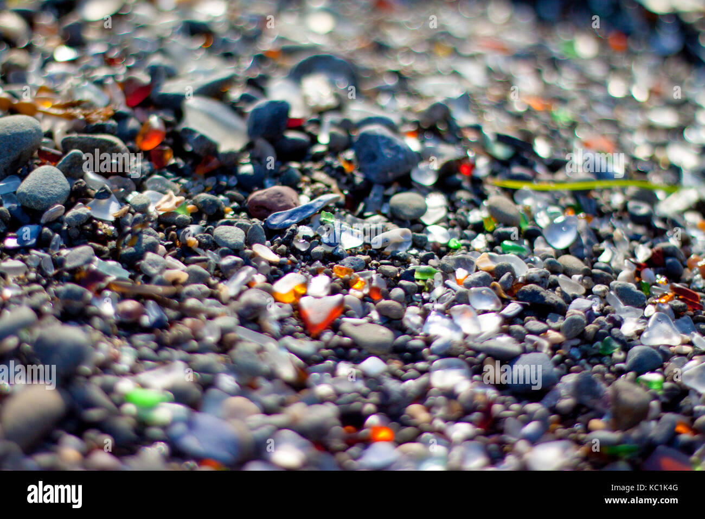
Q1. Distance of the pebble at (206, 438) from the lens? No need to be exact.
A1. ~150 millimeters

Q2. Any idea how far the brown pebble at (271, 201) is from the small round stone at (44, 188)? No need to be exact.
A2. ~64 millimeters

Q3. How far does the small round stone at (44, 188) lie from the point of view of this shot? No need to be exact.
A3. ~186 millimeters

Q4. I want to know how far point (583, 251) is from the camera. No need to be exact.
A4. ~209 millimeters

